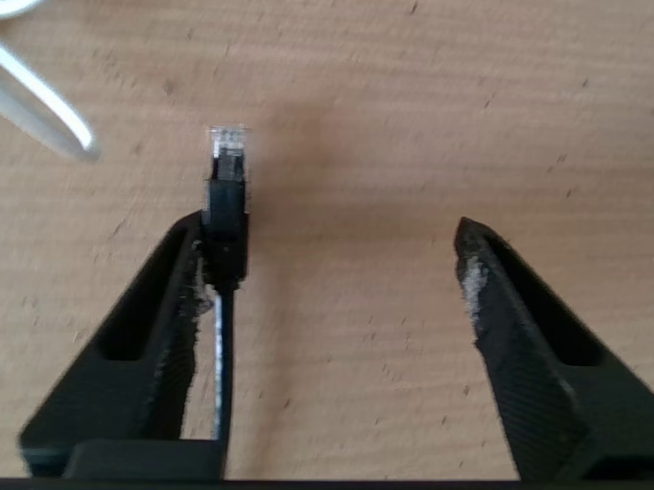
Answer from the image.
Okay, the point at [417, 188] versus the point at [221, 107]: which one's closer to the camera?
The point at [221, 107].
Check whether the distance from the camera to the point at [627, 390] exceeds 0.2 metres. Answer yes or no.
No.
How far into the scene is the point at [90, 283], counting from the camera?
0.119 metres.
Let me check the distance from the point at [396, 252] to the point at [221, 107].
0.070 metres.
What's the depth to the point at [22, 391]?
0.118 metres.
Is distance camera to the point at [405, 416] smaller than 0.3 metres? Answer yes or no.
Yes.
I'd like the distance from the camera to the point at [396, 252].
0.145 metres.
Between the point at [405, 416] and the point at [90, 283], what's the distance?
0.110 metres.
